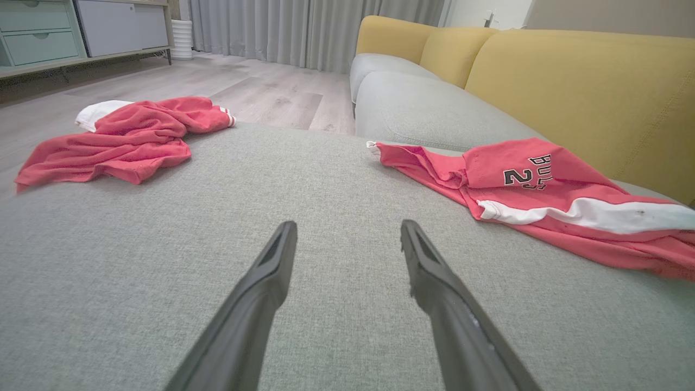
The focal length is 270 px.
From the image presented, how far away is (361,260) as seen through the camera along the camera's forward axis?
0.721 ft

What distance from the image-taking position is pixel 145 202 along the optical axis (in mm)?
242

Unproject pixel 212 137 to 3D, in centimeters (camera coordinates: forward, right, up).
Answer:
(38.1, -19.6, 10.1)

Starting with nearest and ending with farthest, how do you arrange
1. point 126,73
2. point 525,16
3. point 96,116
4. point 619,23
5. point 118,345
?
point 118,345
point 96,116
point 619,23
point 525,16
point 126,73

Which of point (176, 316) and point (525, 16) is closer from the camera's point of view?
point (176, 316)

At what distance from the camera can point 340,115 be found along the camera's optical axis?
73.31 inches

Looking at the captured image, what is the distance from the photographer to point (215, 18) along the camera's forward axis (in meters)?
3.133

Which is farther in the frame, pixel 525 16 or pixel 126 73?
pixel 126 73

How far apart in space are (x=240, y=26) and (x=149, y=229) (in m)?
3.891

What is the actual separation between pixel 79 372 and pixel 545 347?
11.62 inches

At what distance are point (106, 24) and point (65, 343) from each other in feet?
7.973

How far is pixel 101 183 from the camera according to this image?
0.851ft

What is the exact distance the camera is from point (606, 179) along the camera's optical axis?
0.939 ft

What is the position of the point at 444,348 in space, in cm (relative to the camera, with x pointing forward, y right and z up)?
(6.9, 2.6, -3.7)

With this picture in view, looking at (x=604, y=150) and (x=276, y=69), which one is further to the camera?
(x=276, y=69)

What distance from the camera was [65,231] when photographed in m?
0.205

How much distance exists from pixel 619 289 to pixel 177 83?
2466mm

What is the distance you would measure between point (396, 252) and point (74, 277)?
0.239 meters

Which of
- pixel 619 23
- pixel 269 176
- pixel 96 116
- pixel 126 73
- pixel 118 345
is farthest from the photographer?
pixel 126 73

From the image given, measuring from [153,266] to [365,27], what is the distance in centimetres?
289.8

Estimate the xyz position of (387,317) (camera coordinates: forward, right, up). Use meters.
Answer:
(0.186, 0.028, -0.077)

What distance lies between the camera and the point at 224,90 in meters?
1.951

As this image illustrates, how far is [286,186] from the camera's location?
0.288 m
